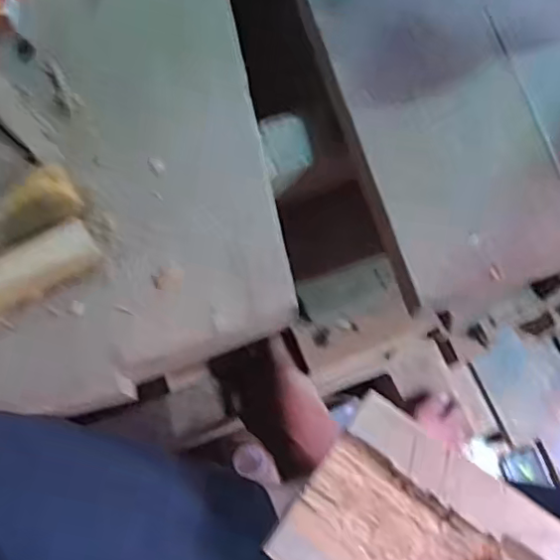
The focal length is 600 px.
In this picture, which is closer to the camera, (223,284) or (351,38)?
(223,284)

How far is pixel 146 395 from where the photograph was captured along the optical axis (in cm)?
58.1

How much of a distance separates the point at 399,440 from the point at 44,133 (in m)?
0.307

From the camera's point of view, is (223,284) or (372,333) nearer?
(223,284)

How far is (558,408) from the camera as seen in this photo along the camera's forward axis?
1010mm

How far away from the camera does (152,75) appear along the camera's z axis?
43.8 cm

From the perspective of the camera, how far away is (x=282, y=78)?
1.530ft

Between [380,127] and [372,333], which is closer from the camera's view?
[380,127]

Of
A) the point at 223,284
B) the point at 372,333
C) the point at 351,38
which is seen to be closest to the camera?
the point at 223,284

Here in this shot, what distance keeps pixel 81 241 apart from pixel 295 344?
21.2 centimetres

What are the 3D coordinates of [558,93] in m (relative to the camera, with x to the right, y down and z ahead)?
(0.183, -0.118, 0.417)

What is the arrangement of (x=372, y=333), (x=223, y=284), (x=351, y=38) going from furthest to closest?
1. (x=372, y=333)
2. (x=351, y=38)
3. (x=223, y=284)

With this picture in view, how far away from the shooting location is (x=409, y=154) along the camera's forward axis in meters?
0.412

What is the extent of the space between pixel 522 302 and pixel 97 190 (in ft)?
1.227

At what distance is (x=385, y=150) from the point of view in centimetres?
41.3

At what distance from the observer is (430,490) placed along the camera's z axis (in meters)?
0.356

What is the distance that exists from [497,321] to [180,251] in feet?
1.009

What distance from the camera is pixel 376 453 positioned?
36.5cm

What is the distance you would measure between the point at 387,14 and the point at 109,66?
0.196 metres

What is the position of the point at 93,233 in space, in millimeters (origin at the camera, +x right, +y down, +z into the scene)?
(-119, -26, 387)

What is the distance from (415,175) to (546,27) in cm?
14.0

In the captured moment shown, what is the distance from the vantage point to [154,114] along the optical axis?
1.401 ft

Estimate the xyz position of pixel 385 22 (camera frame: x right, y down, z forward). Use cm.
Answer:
(7.3, -17.3, 44.2)
